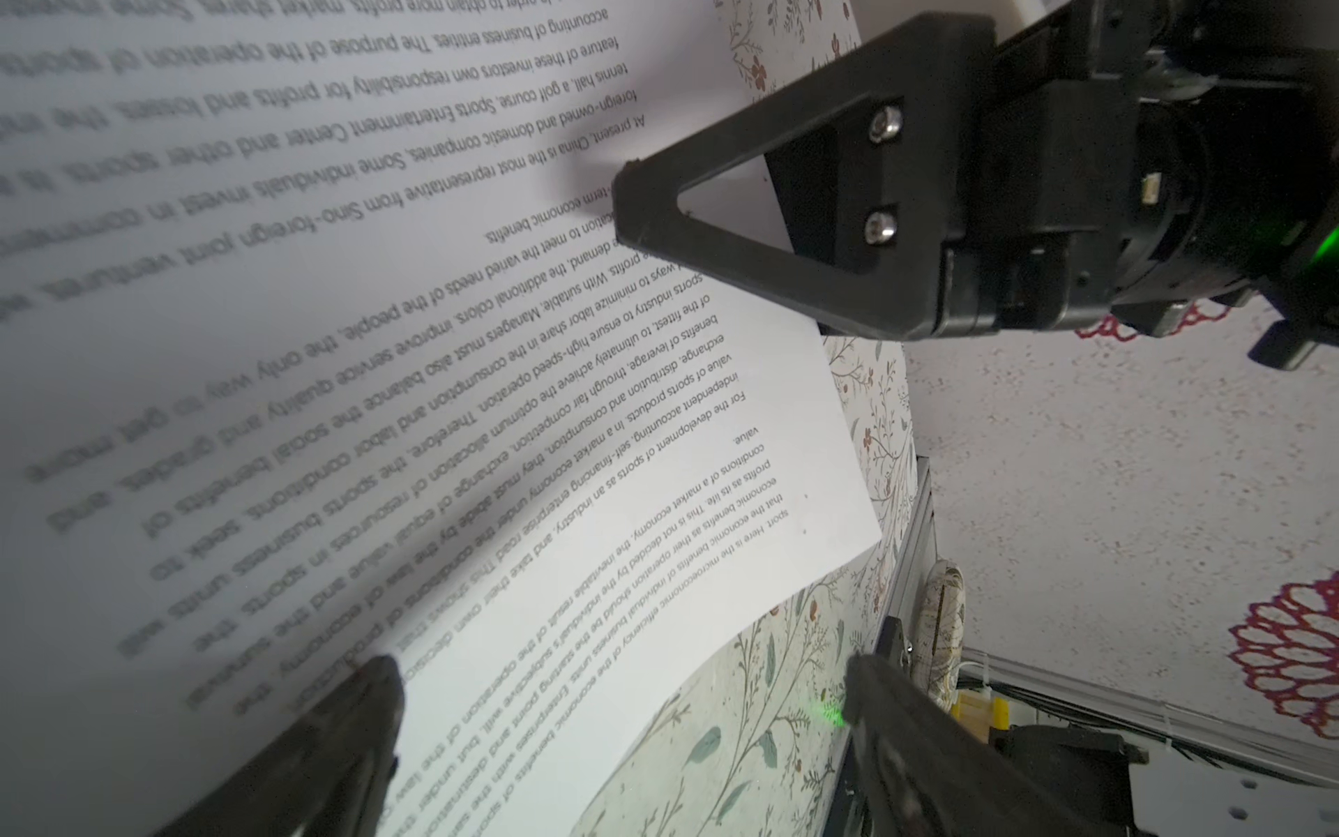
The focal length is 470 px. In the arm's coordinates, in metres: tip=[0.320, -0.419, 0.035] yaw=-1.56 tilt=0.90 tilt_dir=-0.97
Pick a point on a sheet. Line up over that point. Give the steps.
Sheet: at (379, 420)
Spot straight below the gripper: (512, 622)
Error right in the picture: about -0.031 m
Error up in the picture: about 0.049 m
Picture right, in the arm's axes = (cos(yaw), sin(yaw)) = (cos(-1.56), sin(-1.56)) = (0.011, -1.000)
Picture up, in the arm's axes = (-sin(yaw), cos(yaw)) = (1.000, 0.011)
Move = error right * picture right + error up * picture up = -0.031 * (0.011, -1.000) + 0.049 * (1.000, 0.011) = (0.049, 0.032) m
New position = tip + move = (0.320, -0.419) + (0.049, 0.032) = (0.369, -0.387) m
Distance to move = sqrt(0.049^2 + 0.032^2) = 0.059 m
Lined up to begin with (within 0.02 m)? 0.059 >= 0.02, so no
